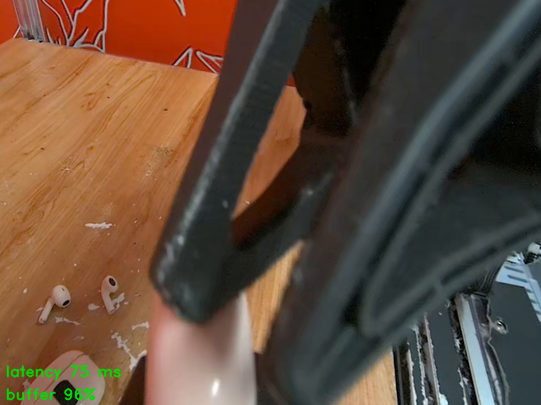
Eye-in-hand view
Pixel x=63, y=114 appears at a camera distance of 49.7 cm.
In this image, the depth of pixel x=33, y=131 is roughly 45.9 cm.
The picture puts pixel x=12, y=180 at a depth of 39.1 cm.
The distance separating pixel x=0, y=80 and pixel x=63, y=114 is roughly 16.5 cm.
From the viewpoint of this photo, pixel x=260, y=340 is 32.0 cm away.
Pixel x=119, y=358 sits 28.7 cm from the camera.
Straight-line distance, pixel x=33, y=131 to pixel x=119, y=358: 34.6 cm.
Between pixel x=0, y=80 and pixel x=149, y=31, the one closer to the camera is pixel x=0, y=80.
